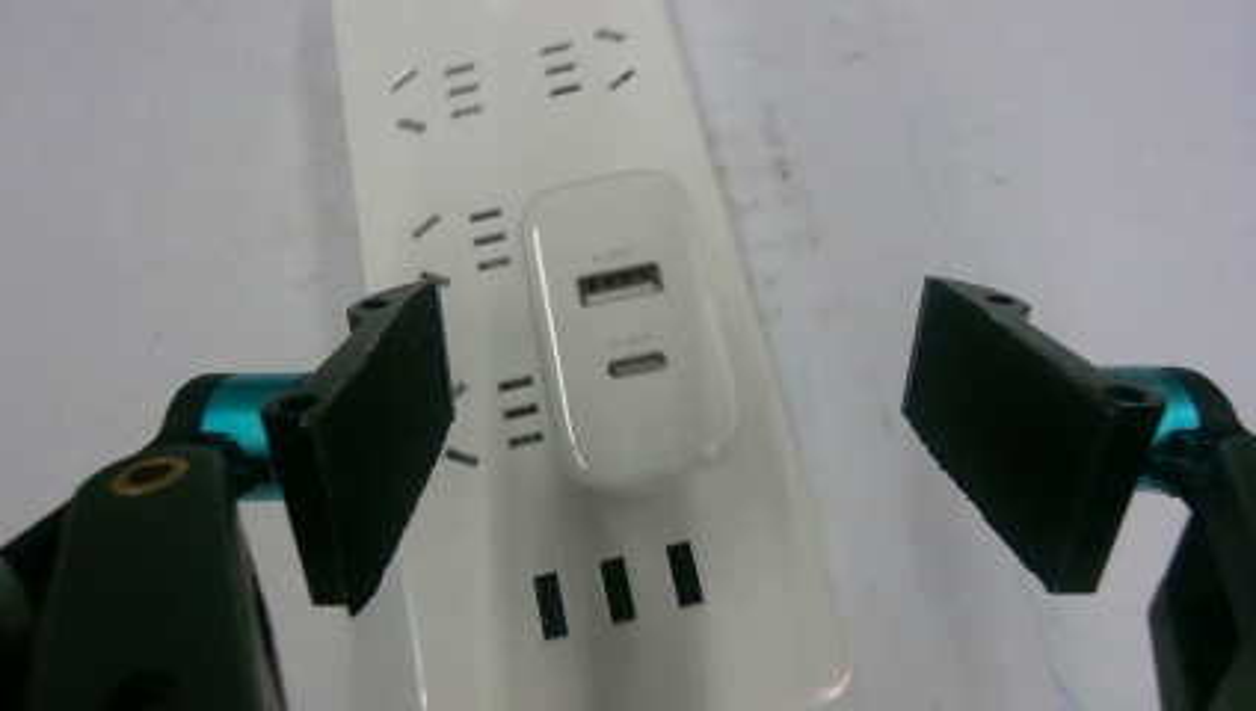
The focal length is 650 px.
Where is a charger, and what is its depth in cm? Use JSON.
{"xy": [682, 312], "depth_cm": 14.5}
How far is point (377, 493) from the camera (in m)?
0.08
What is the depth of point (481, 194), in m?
0.15
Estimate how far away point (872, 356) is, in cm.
17.1
